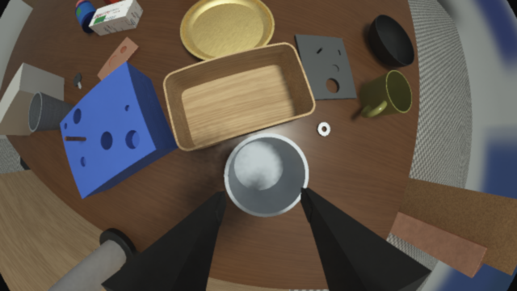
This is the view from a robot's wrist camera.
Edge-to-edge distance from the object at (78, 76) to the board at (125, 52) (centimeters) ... 6
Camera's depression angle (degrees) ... 84
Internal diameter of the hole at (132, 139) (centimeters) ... 2
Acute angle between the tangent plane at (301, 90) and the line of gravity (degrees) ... 0
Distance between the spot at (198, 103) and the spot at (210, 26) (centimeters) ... 14
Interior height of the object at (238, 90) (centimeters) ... 7
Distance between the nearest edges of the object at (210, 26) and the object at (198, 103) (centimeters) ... 1
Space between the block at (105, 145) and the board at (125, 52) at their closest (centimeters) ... 4
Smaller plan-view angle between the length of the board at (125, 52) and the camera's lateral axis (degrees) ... 50
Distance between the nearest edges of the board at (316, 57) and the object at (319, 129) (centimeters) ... 4
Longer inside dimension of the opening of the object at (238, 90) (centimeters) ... 16
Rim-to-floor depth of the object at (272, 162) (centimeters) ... 8
